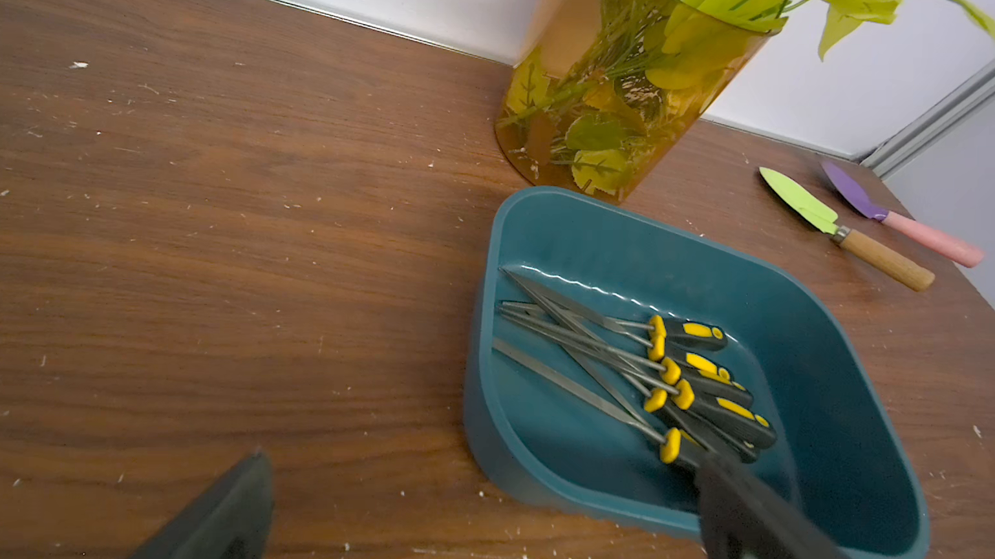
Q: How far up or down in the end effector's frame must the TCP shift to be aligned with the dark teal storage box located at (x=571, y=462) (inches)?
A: 5.2 in down.
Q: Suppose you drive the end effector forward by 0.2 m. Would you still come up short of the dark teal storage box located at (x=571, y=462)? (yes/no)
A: No.
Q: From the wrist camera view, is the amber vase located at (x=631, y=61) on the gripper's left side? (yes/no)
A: No.
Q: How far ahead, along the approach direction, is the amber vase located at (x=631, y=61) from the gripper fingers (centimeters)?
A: 24.6 cm.
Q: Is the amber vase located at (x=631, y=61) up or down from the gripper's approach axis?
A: Up.
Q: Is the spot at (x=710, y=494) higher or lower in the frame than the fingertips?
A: Lower.
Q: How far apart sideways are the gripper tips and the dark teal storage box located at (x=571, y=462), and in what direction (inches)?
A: 2.0 in right.
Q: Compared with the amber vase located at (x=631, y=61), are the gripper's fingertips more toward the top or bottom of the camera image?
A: Bottom.
